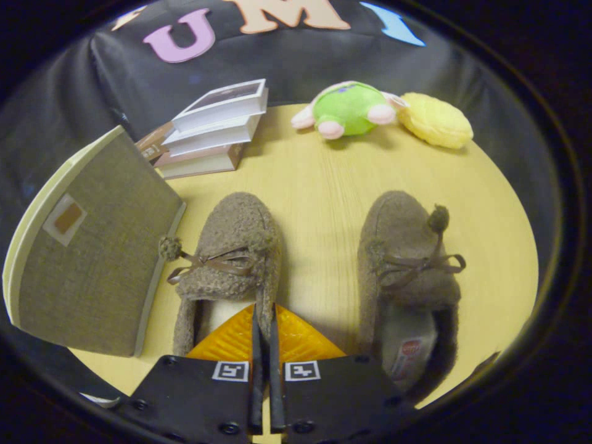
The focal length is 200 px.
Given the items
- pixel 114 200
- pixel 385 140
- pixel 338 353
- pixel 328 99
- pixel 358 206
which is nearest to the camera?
pixel 338 353

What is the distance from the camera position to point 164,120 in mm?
640

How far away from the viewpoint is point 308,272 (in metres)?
0.205

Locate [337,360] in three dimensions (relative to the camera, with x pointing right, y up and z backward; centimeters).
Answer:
(2.0, -6.5, -6.4)

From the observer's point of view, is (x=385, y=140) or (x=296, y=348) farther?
(x=385, y=140)

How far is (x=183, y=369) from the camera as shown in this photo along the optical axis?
0.050 meters

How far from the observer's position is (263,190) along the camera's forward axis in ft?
0.947

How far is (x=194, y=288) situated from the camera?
0.400ft

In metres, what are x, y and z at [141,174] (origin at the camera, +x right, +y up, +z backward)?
(-0.184, 0.070, -0.186)

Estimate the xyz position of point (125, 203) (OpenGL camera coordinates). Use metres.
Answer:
(-0.186, 0.027, -0.164)

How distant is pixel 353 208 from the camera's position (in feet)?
0.819

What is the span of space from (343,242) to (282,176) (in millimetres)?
150

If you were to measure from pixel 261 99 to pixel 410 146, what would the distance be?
28.7cm

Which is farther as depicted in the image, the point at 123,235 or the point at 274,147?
the point at 274,147

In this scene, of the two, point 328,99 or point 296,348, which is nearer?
point 296,348

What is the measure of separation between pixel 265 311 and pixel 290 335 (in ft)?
0.098

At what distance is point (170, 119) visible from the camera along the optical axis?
2.117ft

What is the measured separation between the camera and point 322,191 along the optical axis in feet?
0.898

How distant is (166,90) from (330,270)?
914 mm

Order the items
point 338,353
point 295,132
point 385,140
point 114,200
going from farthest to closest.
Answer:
point 295,132 → point 385,140 → point 114,200 → point 338,353

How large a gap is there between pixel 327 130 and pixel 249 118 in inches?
5.12

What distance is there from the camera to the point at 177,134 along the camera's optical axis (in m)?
0.298

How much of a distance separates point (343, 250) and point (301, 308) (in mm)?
83
